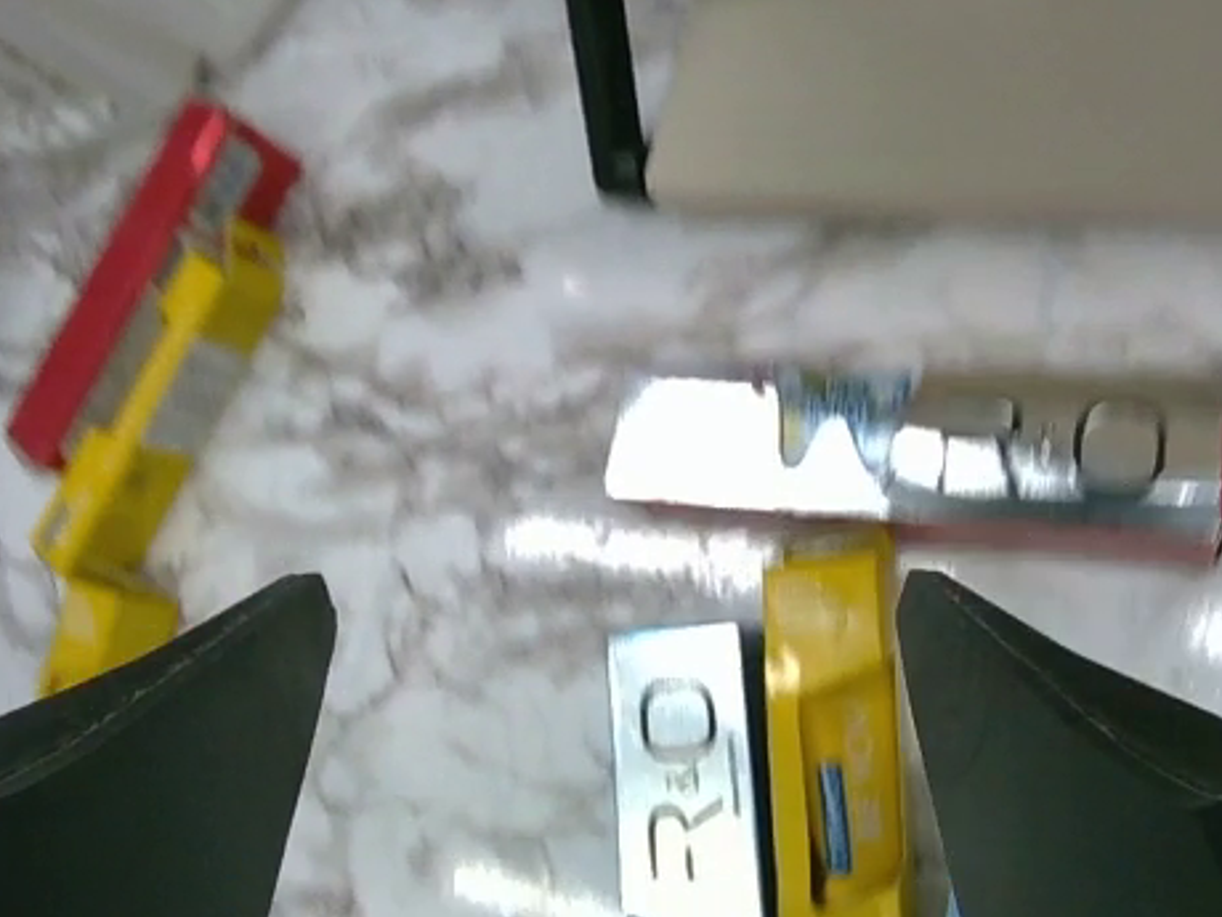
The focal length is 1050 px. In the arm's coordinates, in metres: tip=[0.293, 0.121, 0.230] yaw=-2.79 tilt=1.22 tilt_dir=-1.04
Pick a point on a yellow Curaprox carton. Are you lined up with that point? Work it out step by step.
Yellow Curaprox carton: at (832, 695)
Spot straight below the gripper: (921, 701)
Error right in the picture ≈ -0.020 m
Error up in the picture ≈ 0.001 m
Picture right, in the arm's axes = (cos(yaw), sin(yaw)) = (cos(-2.79), sin(-2.79)) = (-0.939, -0.344)
Picture up, in the arm's axes = (-sin(yaw), cos(yaw)) = (0.344, -0.939)
Move = error right * picture right + error up * picture up = -0.020 * (-0.939, -0.344) + 0.001 * (0.344, -0.939) = (0.019, 0.006) m
New position = tip + move = (0.293, 0.121) + (0.019, 0.006) = (0.312, 0.127) m
Distance to move = sqrt(0.019^2 + 0.006^2) = 0.01992 m
Lined up (within 0.02 m)? 0.01992 < 0.02, so yes
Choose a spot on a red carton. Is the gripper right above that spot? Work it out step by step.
Red carton: at (216, 174)
Spot straight below the gripper: (921, 701)
Error right in the picture ≈ -0.292 m
Error up in the picture ≈ 0.248 m
Picture right, in the arm's axes = (cos(yaw), sin(yaw)) = (cos(-2.79), sin(-2.79)) = (-0.939, -0.344)
Picture up, in the arm's axes = (-sin(yaw), cos(yaw)) = (0.344, -0.939)
Move = error right * picture right + error up * picture up = -0.292 * (-0.939, -0.344) + 0.248 * (0.344, -0.939) = (0.359, -0.132) m
New position = tip + move = (0.293, 0.121) + (0.359, -0.132) = (0.652, -0.011) m
Distance to move = sqrt(0.359^2 + (-0.132)^2) = 0.382 m
Lined up (within 0.02 m)? 0.382 >= 0.02, so no
